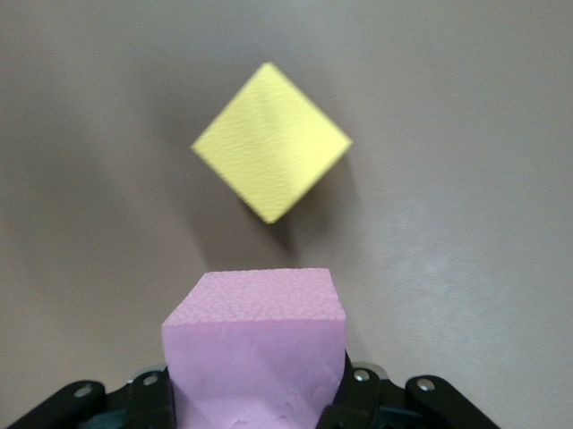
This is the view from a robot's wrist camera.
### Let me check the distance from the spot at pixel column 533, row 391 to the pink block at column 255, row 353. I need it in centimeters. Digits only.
22.9

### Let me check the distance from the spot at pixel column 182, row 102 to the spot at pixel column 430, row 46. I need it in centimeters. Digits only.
17.1

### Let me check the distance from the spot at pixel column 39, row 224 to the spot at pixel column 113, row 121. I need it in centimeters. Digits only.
10.6

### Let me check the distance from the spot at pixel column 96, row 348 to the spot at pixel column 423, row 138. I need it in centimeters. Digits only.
29.8

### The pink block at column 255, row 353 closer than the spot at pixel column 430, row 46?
yes

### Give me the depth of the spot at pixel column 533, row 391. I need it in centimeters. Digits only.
23.5

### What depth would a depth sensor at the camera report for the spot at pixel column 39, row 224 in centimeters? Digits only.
27.5

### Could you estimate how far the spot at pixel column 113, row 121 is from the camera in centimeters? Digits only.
25.5

